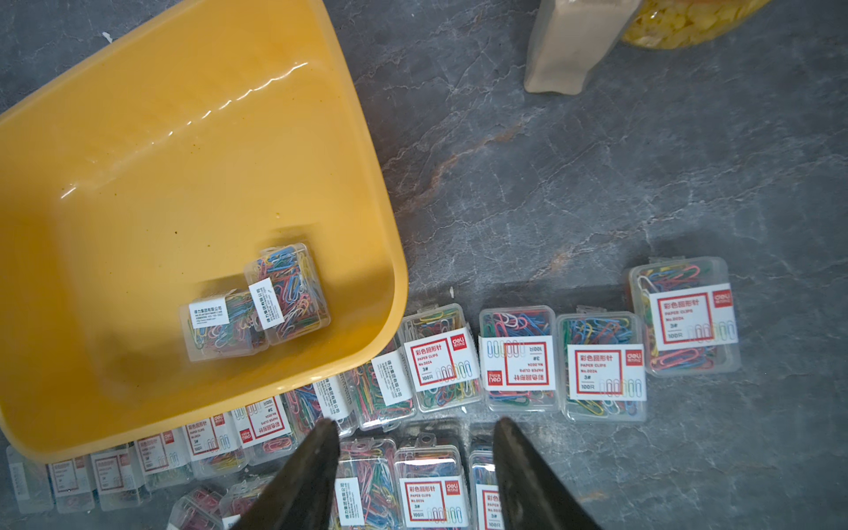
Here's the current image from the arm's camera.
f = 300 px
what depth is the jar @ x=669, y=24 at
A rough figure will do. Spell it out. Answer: Seven inches
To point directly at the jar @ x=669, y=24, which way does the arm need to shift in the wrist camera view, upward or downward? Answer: Up
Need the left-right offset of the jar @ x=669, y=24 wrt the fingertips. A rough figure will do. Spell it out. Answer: Six inches right
